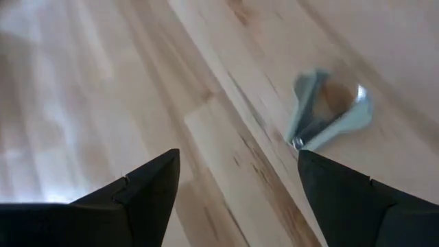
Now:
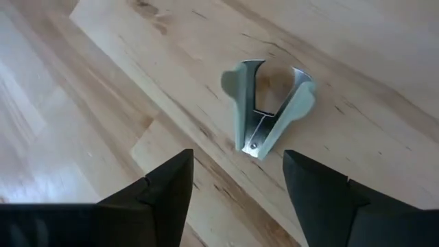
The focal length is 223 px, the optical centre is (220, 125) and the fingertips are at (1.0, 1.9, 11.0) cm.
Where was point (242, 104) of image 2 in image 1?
[302, 106]
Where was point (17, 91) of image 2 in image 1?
[95, 40]
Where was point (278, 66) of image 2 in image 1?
[339, 81]
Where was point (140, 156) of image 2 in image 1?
[193, 123]
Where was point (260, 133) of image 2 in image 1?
[308, 133]
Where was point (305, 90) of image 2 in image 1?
[364, 110]
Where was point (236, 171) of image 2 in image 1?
[276, 159]
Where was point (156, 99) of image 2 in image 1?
[220, 78]
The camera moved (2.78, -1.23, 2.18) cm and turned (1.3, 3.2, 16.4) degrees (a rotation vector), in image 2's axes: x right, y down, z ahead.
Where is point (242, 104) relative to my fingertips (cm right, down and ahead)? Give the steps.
In image 1: (302, 106)
Lens distortion: small
Without the rotation = (302, 106) rotated by (-1.3, -3.2, -16.4) degrees = (280, 91)
Disparity in x = 280 - 242 = 38 px
Pixels from centre = 280 - 220 = 60 px
Depth = (focal length * move right - pixels from centre * move ahead) / disparity = (223 * 2.78 - 60 * 2.18) / 38 = (619.94 - 130.8) / 38 = 489.14 / 38 = 12.9 cm
Right of the camera = (x - centre x) * depth / focal length = (242 - 220) * 12.9 / 223 = 1.3 cm
Down from the camera = (y - centre y) * depth / focal length = (104 - 125) * 12.9 / 223 = -1.2 cm
Offset = (right, down, depth) - fingertips = (1.3, -1.2, 12.9) - (1.0, 1.9, 11.0) = (0.3, -3.1, 1.9) cm
Between the fingers? no
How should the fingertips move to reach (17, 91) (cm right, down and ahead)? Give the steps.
In image 1: (95, 40)
Lens distortion: small
Without the rotation = (95, 40) rotated by (-1.3, -3.2, -16.4) degrees = (60, 84)
Disparity in x = 60 - 17 = 43 px
Pixels from centre = 60 - 220 = -160 px
Depth = (focal length * move right - pixels from centre * move ahead) / disparity = (223 * 2.78 - (-160) * 2.18) / 43 = (619.94 - (-348.8)) / 43 = 968.74 / 43 = 22.5 cm
Right of the camera ~ -20.8 cm
Down from the camera ~ -3.5 cm
Offset = (right, down, depth) - fingertips = (-20.8, -3.5, 22.5) - (1.0, 1.9, 11.0) = (-21.8, -5.4, 11.5) cm
Between the fingers? no
